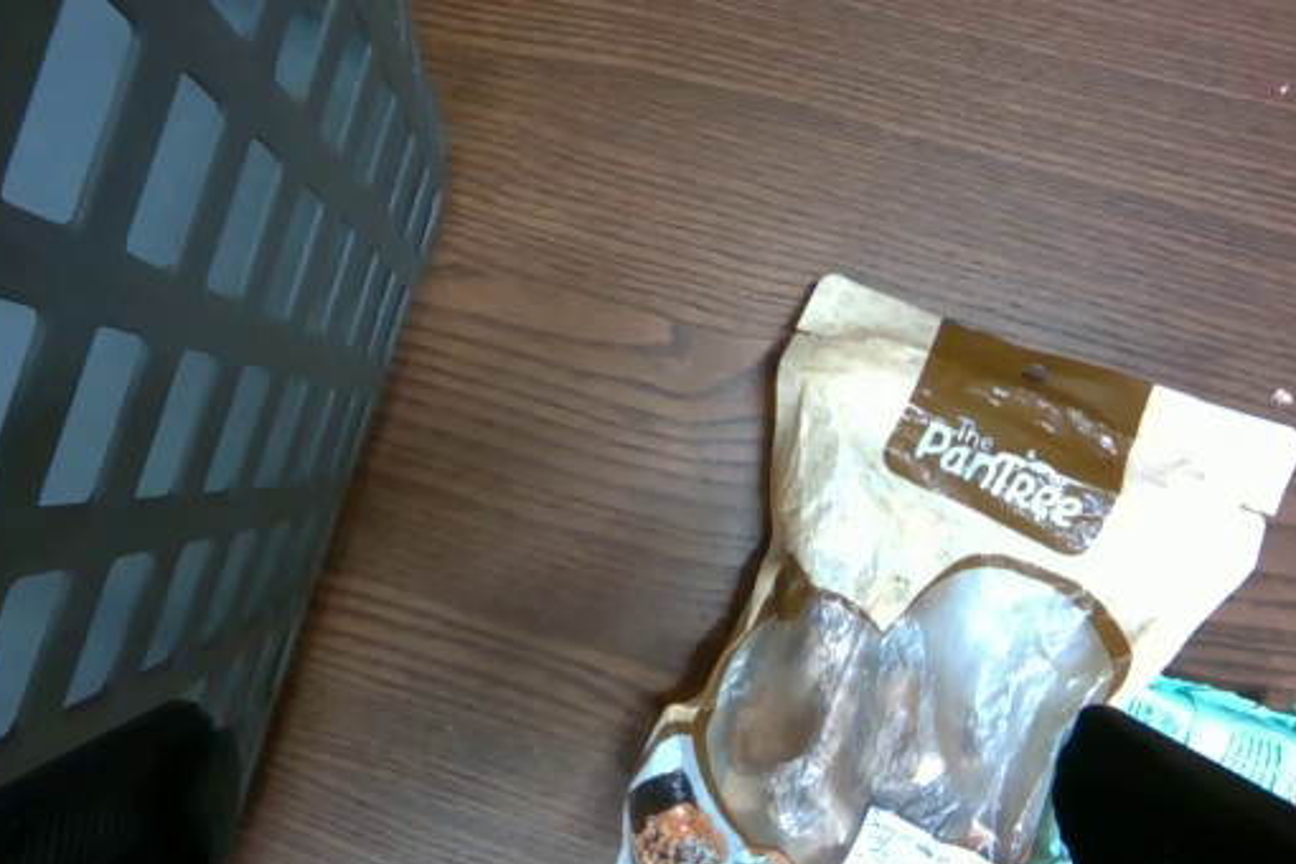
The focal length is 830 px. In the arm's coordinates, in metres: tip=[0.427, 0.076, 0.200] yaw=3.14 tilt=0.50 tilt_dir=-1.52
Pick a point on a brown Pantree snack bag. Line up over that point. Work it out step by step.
Brown Pantree snack bag: pixel (1025, 499)
Where the gripper would land: (632, 578)
Offset right in the image: about 0.125 m
Offset up in the image: about 0.029 m
Image right, in the arm's axes = (cos(yaw), sin(yaw)) = (cos(3.14), sin(3.14)) = (-1.000, 0.002)
Image up, in the arm's axes = (-sin(yaw), cos(yaw)) = (-0.002, -1.000)
Move = offset right * image right + offset up * image up = 0.125 * (-1.000, 0.002) + 0.029 * (-0.002, -1.000) = (-0.125, -0.029) m
Goal = tip + move = (0.427, 0.076) + (-0.125, -0.029) = (0.302, 0.047) m
Length of the move = sqrt((-0.125)^2 + (-0.029)^2) = 0.128 m
Lined up to begin with (within 0.02 m)? 0.128 >= 0.02, so no
